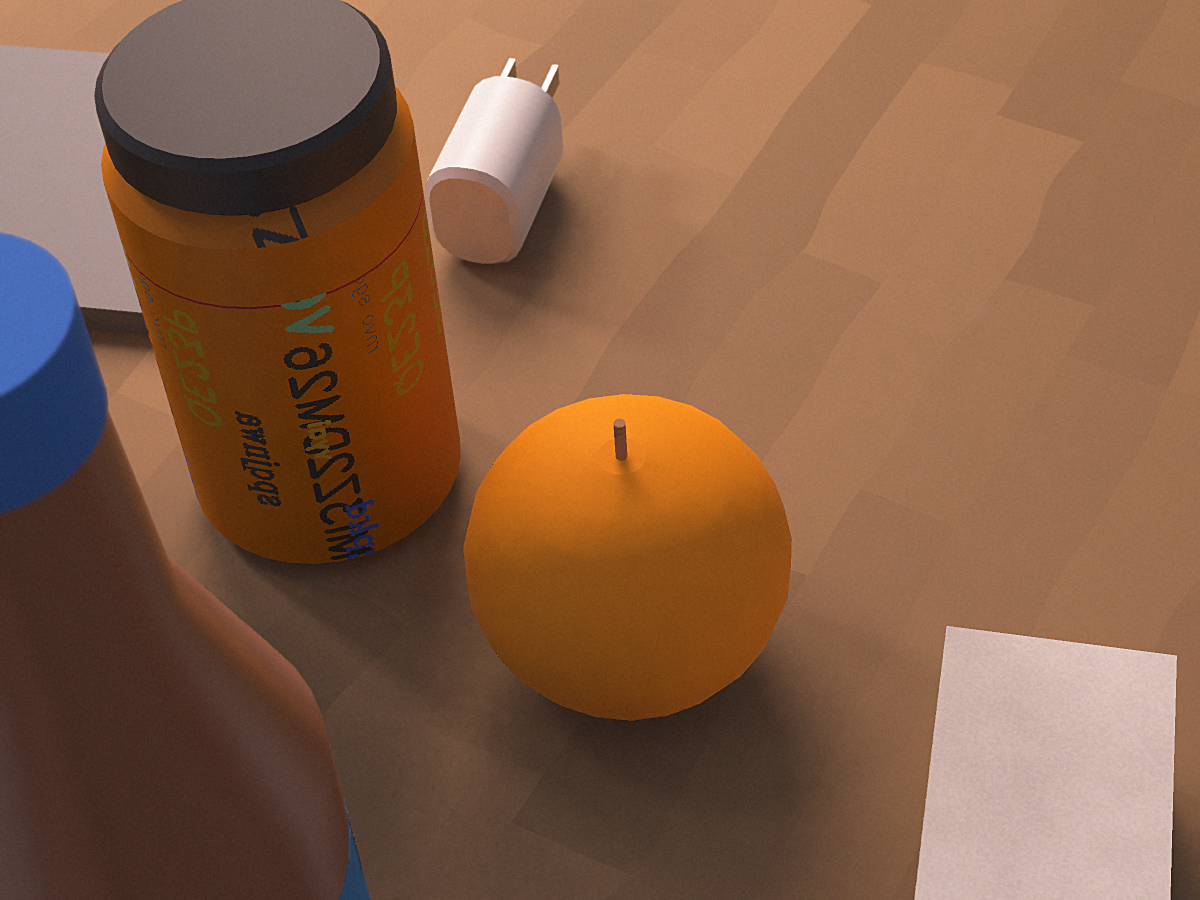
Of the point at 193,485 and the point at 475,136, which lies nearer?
the point at 193,485

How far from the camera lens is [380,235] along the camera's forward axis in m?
0.44

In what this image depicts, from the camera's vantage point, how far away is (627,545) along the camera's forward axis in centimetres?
42.8

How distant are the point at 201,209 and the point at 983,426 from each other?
209 mm

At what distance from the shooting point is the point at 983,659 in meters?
0.43

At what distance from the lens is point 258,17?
44.3cm

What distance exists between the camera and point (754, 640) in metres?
0.45

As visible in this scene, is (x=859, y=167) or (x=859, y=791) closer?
(x=859, y=791)

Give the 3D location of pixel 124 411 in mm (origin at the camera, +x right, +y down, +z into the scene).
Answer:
(-123, -10, 545)

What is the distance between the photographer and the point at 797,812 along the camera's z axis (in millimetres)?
455

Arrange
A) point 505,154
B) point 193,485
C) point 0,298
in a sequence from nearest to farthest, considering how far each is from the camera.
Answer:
point 0,298, point 193,485, point 505,154

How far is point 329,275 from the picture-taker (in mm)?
436

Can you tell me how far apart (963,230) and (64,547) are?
0.37 m

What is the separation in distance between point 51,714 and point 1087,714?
0.23 meters

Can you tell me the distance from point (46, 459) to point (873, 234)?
37.0 cm

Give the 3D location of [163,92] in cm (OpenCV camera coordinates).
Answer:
(-8.9, -7.3, 42.7)

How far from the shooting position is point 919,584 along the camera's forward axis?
49.5 cm
